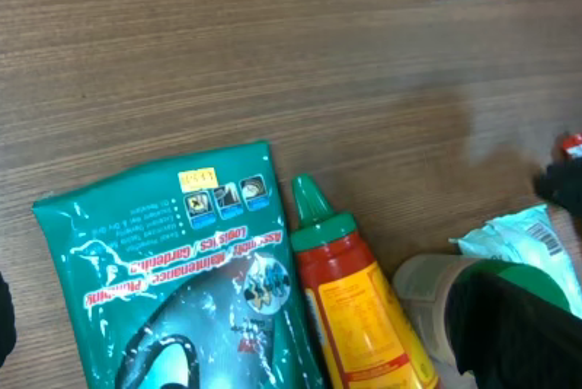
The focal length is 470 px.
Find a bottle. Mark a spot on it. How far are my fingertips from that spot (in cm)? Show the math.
Where the fingertips would meet: pixel (233, 295), depth ≈ 9.5 cm
Bottle: pixel (371, 346), depth ≈ 25.4 cm
Ahead = object depth - fingertip depth = 25.4 - 9.5 = 15.9 cm
Right of the fingertips ≈ 7.3 cm
Down from the fingertips ≈ 8.4 cm
Straight-line distance = √(ahead² + right² + down²) = √(15.9² + 7.3² + 8.4²) = 19.4 cm
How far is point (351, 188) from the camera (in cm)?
32.4
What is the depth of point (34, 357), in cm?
25.2
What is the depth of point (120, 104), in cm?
29.0
